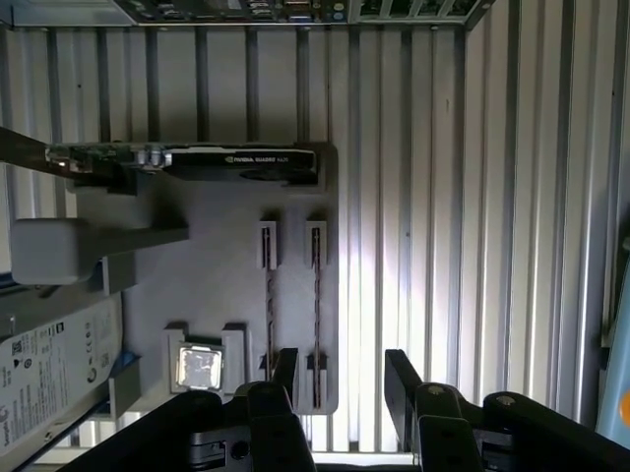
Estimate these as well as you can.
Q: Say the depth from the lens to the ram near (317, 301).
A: 0.302 m
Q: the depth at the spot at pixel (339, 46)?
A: 0.292 m
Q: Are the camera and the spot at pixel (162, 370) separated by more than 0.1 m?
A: Yes
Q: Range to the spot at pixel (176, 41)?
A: 0.295 m
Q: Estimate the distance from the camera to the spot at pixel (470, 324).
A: 0.310 m
